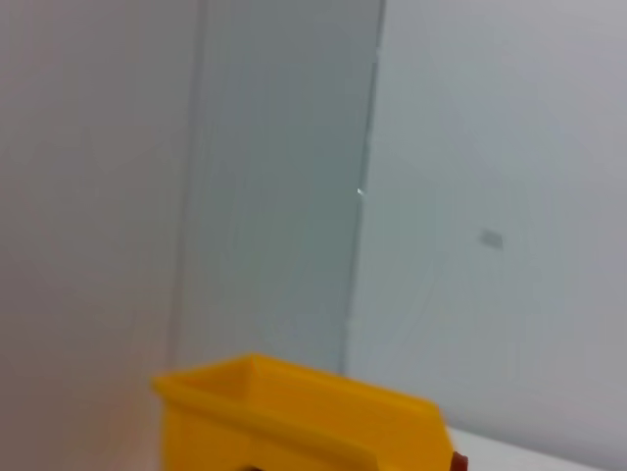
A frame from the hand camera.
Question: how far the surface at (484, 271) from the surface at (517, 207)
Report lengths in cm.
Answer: about 9.8cm

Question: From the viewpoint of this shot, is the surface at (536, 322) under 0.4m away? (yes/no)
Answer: no

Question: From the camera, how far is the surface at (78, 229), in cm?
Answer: about 45.6cm

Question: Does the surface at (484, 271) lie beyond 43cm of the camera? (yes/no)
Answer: yes

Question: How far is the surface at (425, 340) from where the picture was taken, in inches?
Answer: about 34.2in

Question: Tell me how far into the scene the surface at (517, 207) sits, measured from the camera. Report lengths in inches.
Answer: about 32.4in

